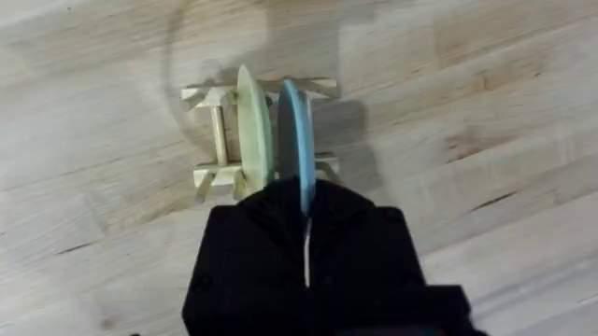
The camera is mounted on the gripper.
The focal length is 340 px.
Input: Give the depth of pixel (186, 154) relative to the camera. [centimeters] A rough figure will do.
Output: I'd say 30 centimeters.
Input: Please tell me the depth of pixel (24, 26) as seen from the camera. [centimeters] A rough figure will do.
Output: Looks like 26 centimeters.
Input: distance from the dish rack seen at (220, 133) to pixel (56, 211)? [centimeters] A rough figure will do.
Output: My estimate is 16 centimeters.
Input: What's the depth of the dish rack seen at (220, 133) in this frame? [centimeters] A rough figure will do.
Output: I'd estimate 29 centimeters.
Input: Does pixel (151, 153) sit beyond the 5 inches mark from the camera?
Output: Yes.
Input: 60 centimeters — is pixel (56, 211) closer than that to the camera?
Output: Yes.
